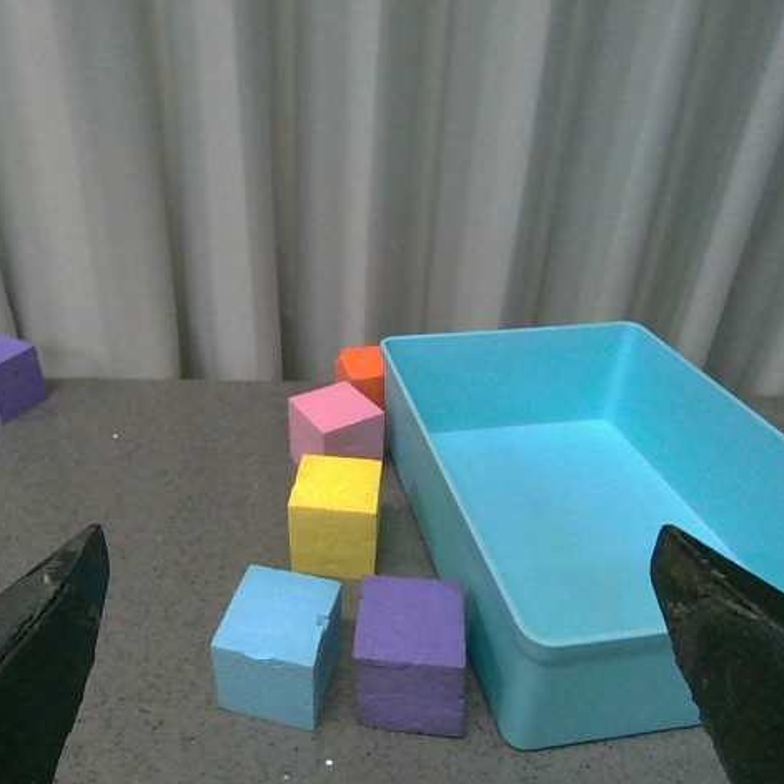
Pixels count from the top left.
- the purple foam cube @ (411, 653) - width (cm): 5.8
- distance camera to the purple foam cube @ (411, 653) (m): 0.343
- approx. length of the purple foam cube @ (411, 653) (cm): 8.2
